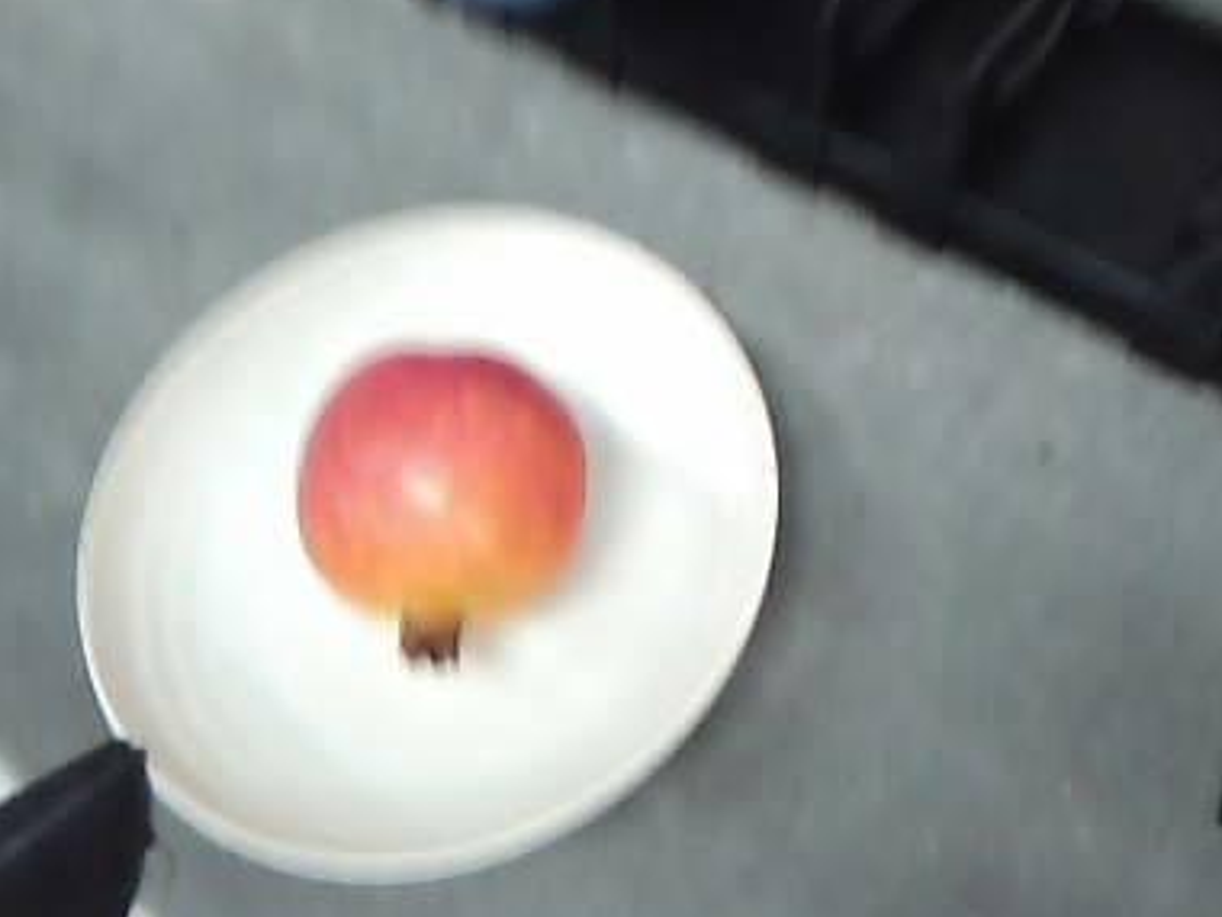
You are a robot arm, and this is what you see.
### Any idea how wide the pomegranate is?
approximately 0.07 m

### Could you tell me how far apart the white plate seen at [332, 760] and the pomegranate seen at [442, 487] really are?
approximately 0.09 m

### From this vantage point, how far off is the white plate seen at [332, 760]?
approximately 0.40 m

